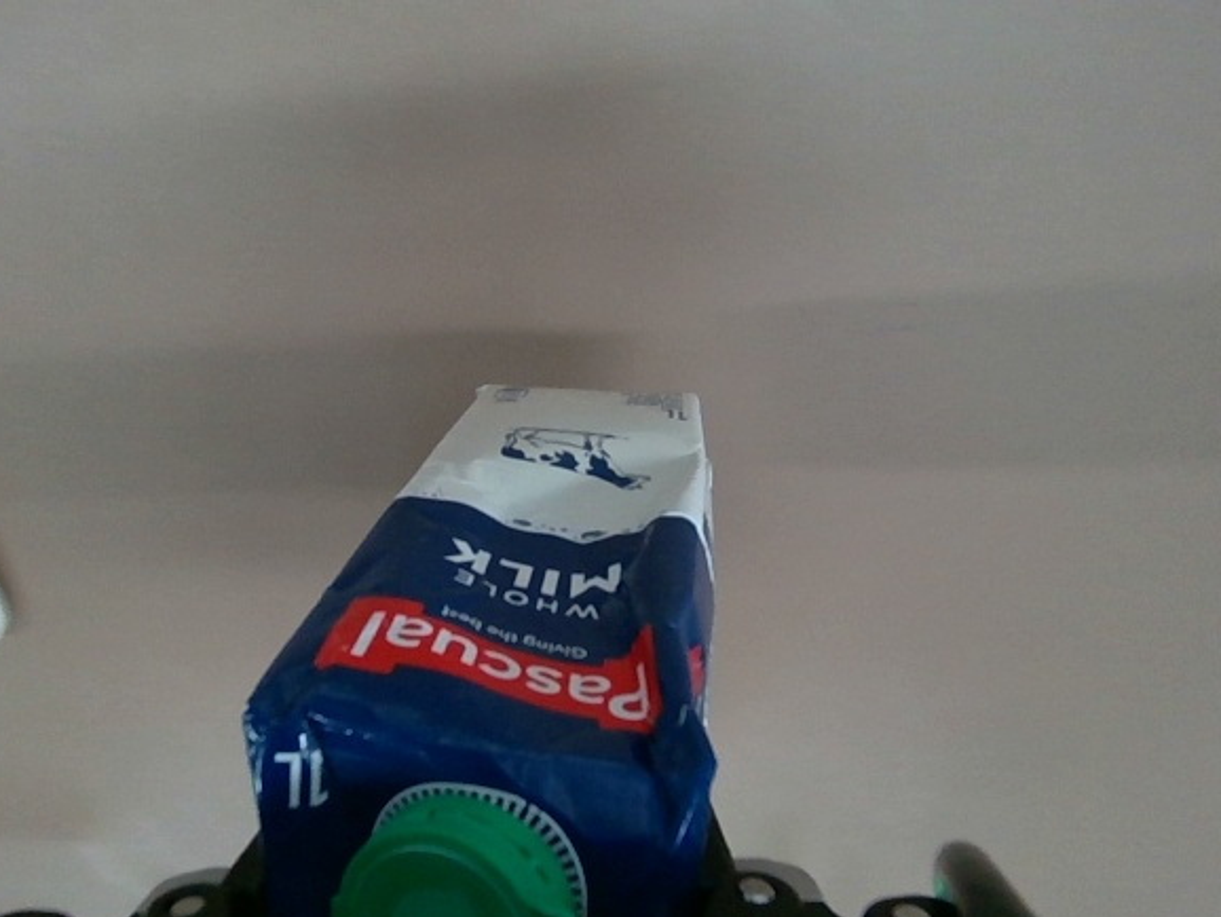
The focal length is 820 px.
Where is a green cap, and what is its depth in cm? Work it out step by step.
Pixel: (459, 909)
Endpoints: (332, 899), (581, 899)
Size in the image = 581 - 332 = 249 px
Real size: about 3.3 cm
Depth = focal length * real size / size in the image = 820 * 3.3 / 249 = 10.9 cm
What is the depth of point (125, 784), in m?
0.628
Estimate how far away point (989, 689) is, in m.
0.460
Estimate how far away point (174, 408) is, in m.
0.445
